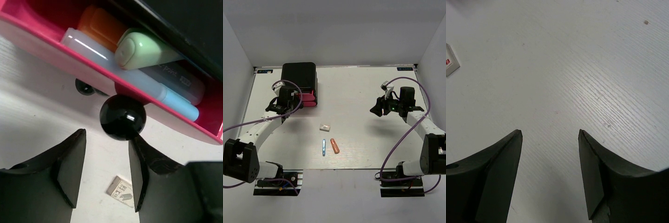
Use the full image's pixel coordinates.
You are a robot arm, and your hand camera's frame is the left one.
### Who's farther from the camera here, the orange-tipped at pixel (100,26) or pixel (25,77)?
pixel (25,77)

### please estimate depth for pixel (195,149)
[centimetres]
37.8 centimetres

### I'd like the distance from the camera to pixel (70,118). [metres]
0.259 metres

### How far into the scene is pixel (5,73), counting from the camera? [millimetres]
220 millimetres

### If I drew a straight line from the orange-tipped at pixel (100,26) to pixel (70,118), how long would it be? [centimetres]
16.5 centimetres

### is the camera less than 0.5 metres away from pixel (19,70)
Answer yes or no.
yes

